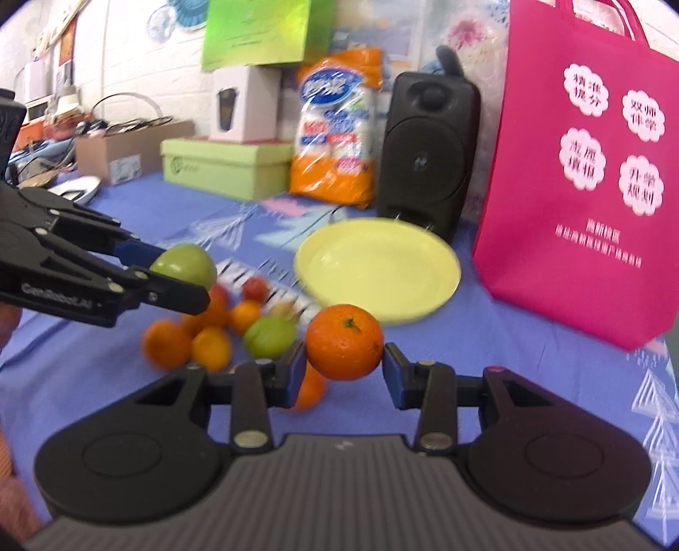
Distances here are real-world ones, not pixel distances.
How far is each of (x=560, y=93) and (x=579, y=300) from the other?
24.8cm

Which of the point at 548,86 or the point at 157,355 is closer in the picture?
the point at 157,355

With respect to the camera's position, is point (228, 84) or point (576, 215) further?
point (228, 84)

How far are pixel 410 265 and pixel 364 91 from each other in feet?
1.00

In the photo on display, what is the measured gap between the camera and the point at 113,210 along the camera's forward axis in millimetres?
472

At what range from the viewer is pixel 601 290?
27.4 cm

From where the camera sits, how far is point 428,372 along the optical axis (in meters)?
0.09

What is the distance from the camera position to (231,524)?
0.112 feet

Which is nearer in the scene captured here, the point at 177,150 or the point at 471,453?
the point at 471,453

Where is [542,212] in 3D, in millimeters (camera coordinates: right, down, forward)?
(222, -65, 293)

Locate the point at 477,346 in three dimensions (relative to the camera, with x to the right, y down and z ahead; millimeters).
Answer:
(129, 71, 274)

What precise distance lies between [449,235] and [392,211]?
0.09 metres

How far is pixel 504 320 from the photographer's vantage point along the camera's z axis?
1.007ft

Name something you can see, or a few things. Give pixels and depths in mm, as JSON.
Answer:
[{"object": "red fruit", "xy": [254, 288], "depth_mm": 307}, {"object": "plate", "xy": [361, 258], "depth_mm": 384}]

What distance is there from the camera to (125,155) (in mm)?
576

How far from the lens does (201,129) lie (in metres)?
0.72

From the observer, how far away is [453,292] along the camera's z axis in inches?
12.40

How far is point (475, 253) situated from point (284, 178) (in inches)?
14.22
